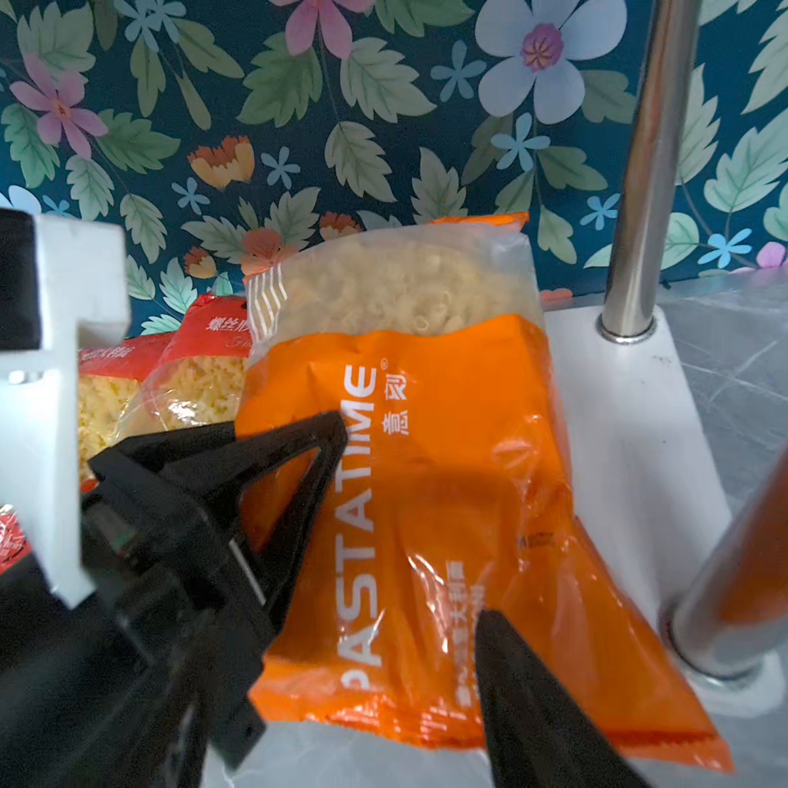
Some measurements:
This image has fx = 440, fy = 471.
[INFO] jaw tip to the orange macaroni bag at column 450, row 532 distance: 8.1 centimetres
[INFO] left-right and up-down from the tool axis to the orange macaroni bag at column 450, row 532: right 4.2 centimetres and down 3.3 centimetres
